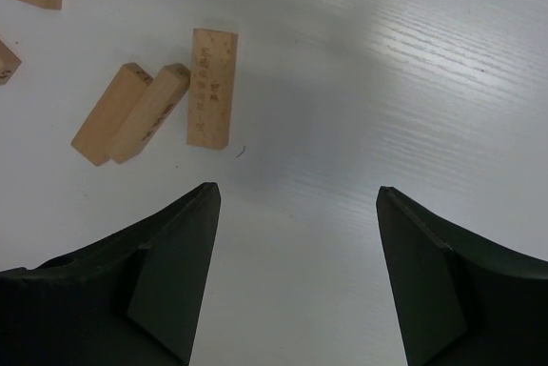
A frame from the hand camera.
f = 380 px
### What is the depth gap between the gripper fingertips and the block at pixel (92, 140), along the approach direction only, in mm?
89

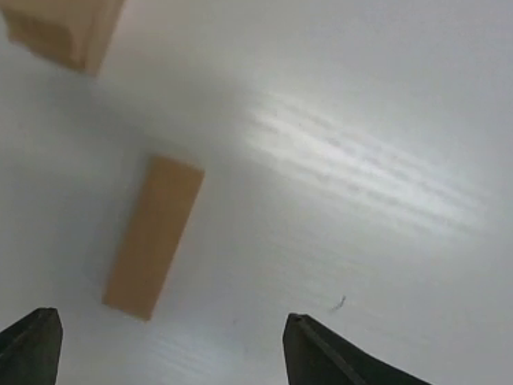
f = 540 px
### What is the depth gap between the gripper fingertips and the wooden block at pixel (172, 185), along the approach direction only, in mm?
106

